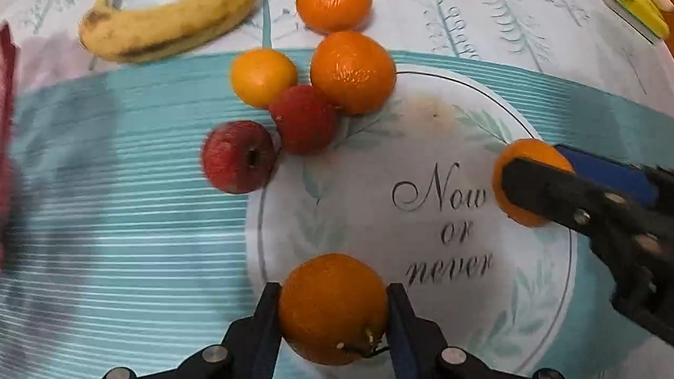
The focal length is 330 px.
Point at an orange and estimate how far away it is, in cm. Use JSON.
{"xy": [332, 302], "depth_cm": 9.7}
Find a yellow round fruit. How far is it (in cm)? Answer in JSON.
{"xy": [260, 73], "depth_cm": 14.9}
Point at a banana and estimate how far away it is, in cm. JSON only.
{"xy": [148, 34], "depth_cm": 15.1}
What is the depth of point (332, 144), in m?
0.173
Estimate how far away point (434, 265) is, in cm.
16.2
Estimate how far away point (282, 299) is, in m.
0.105
